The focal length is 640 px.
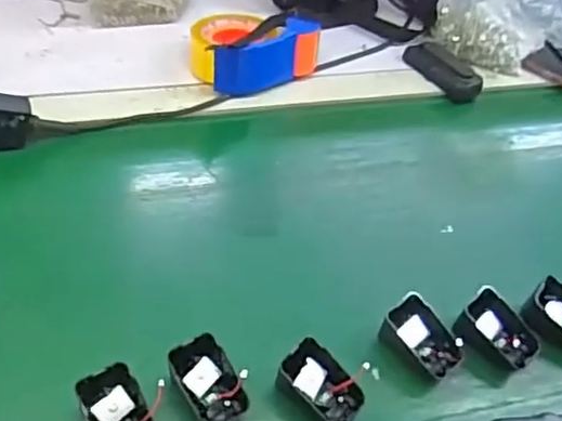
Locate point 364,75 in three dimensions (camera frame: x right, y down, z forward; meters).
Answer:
(0.108, -0.178, 0.860)

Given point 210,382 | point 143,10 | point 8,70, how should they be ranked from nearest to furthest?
point 210,382 → point 8,70 → point 143,10

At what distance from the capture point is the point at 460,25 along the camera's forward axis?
0.918 meters

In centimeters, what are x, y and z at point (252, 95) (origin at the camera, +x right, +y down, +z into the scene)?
(-3.6, -14.1, 79.1)

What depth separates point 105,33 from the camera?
0.845 metres

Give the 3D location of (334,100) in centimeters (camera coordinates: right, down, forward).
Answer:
(6.5, -14.0, 82.6)

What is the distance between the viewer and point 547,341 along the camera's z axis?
60.9 cm

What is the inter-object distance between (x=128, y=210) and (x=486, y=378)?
1.268 ft

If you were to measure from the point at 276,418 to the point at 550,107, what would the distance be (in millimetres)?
613

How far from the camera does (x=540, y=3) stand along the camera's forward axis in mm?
824

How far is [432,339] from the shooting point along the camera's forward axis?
0.577 m

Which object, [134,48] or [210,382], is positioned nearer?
[210,382]

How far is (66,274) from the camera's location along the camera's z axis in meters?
0.669

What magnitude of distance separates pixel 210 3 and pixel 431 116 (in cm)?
36.2

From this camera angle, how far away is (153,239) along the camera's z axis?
67.6 cm

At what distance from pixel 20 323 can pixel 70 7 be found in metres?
0.468

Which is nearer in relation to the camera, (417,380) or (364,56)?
(417,380)

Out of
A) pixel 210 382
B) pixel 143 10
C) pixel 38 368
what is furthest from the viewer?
pixel 143 10

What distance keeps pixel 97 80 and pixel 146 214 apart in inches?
8.03

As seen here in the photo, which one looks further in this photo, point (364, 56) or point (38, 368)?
point (364, 56)

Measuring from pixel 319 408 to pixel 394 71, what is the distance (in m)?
0.509

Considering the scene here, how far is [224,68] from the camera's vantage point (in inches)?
29.88

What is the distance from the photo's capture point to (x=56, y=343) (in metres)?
0.651
